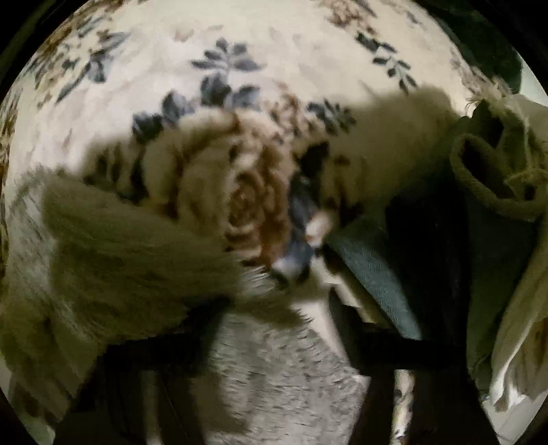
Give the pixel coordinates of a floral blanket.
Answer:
(171, 51)

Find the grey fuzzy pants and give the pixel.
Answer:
(281, 370)

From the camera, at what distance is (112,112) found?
0.319 feet

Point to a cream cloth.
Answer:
(521, 325)

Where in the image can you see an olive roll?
(480, 178)
